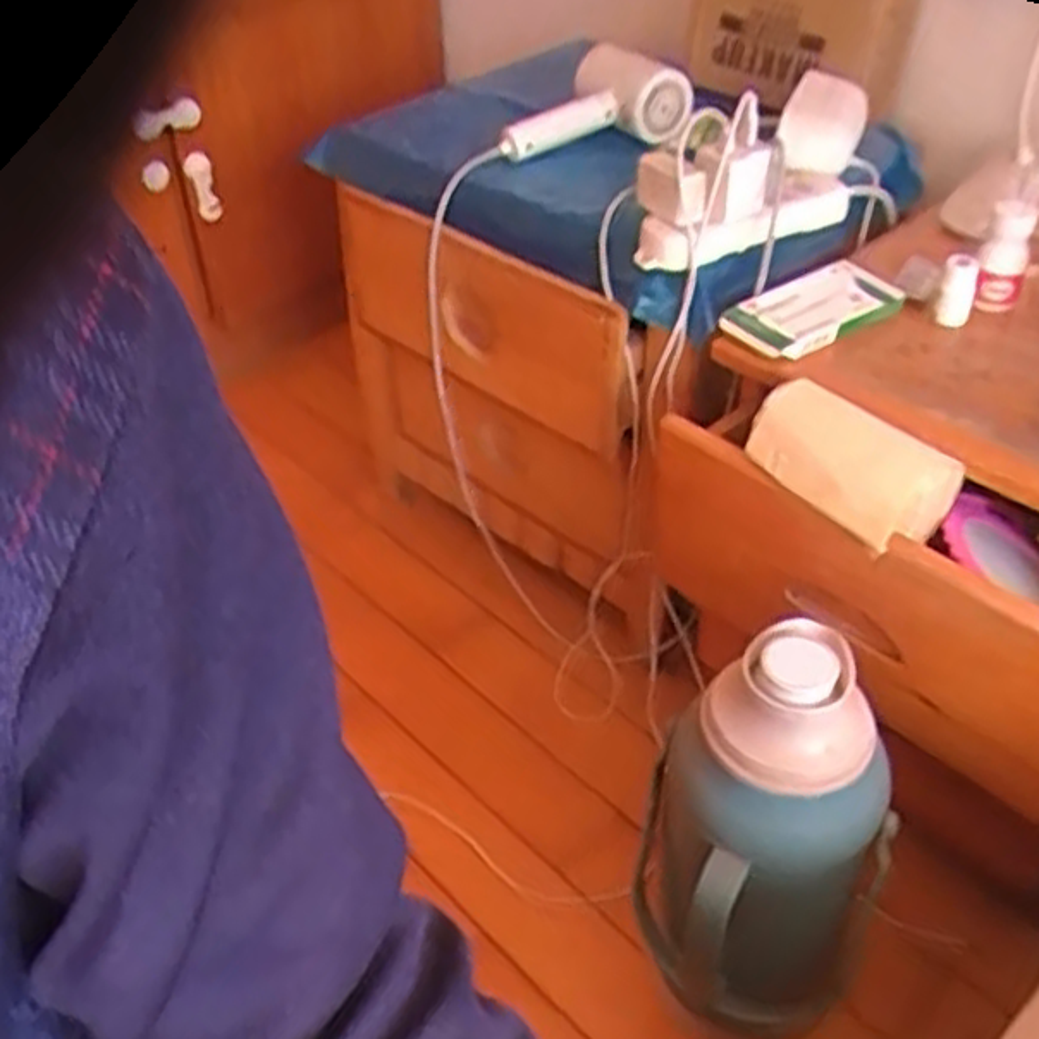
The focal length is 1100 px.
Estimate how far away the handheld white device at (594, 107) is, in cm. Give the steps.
Opposite edges: (501, 131), (692, 110)
True size ≈ 18.5 cm
Apparent size = √((692 − 501)² + (131 − 110)²) = 192 px
Depth = focal length × true size / apparent size = 1100 × 18.5 / 192 = 106.0 cm
